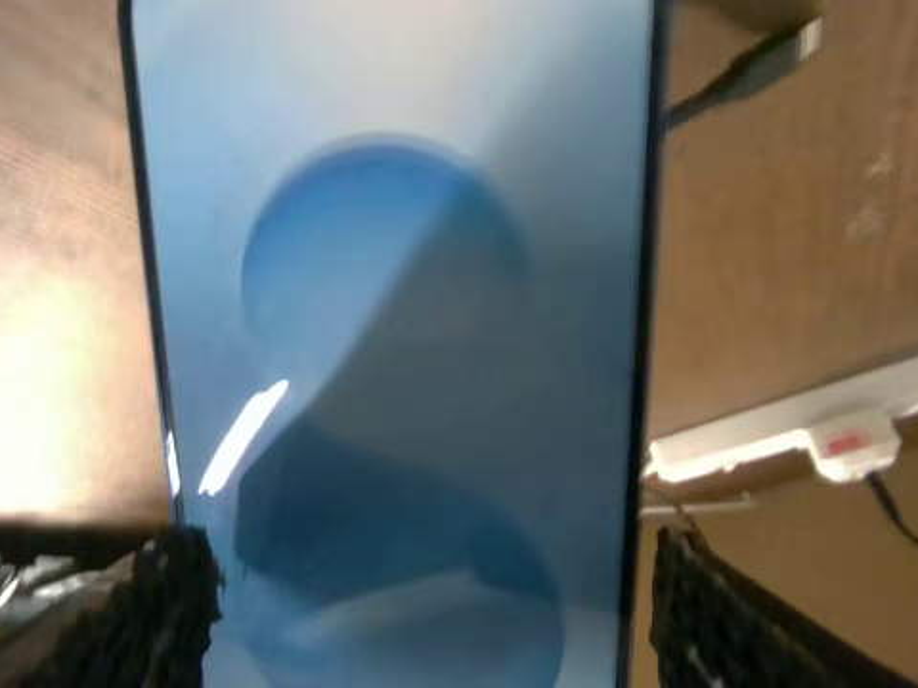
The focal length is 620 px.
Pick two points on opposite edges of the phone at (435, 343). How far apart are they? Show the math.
Actual span: about 5.8 cm
Endpoints: (155, 343), (647, 343)
Span in pixels = 647 - 155 = 492 px
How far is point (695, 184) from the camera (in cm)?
20.1
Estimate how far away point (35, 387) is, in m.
0.236
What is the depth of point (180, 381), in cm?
7.5
